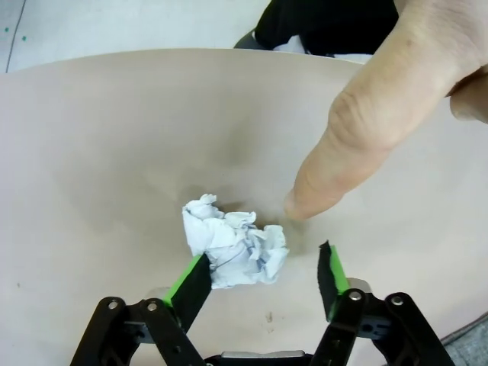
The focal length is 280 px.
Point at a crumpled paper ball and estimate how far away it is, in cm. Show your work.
Pixel: (232, 245)
Endpoints: (188, 244), (284, 233)
Size in the image = √((284 - 188)² + (244 - 233)²) = 97 px
True size ≈ 5.3 cm
Depth = focal length × true size / size in the image = 280 × 5.3 / 97 = 15.3 cm
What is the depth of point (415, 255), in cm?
19.0
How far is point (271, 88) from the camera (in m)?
0.14
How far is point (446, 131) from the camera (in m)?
0.16
